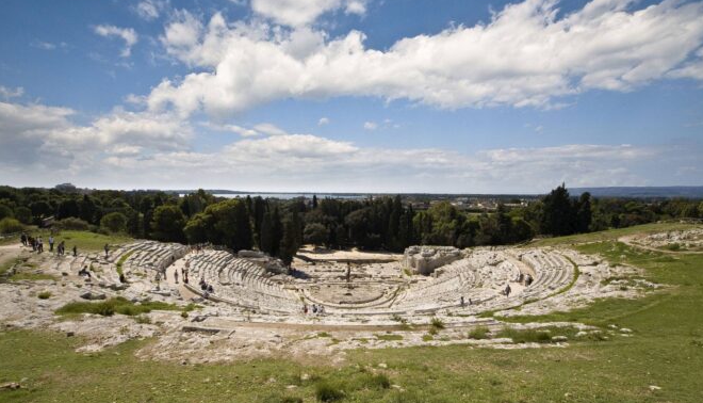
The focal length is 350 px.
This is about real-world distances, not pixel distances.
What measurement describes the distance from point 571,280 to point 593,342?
52.4 feet

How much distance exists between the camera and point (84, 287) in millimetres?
21061

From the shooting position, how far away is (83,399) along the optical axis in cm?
873

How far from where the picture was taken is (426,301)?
32.8 metres

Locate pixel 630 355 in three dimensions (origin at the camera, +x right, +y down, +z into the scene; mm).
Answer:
(9886, 5489, 12387)

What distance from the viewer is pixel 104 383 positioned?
9801mm

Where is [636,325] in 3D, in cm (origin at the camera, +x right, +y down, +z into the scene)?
(1329, 582, 1629)

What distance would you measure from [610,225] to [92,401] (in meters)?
87.3

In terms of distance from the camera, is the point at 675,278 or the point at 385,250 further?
the point at 385,250

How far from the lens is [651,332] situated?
50.1ft

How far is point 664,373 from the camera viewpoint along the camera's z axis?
35.1 ft

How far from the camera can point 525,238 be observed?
6587 centimetres

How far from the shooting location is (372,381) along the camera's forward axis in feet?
33.0

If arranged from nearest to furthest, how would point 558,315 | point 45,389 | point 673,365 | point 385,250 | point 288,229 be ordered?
point 45,389
point 673,365
point 558,315
point 288,229
point 385,250

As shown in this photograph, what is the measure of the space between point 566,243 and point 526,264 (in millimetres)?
7772

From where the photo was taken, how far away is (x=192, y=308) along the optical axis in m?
20.2

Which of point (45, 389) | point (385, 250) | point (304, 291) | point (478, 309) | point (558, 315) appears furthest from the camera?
point (385, 250)

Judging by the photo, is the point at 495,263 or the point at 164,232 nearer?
the point at 495,263

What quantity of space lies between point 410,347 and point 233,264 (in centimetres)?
3101

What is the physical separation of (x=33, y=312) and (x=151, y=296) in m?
6.53

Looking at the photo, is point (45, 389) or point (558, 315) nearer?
point (45, 389)

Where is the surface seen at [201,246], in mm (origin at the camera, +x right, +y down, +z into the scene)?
(-20914, 6416, 47865)

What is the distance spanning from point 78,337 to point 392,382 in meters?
12.7
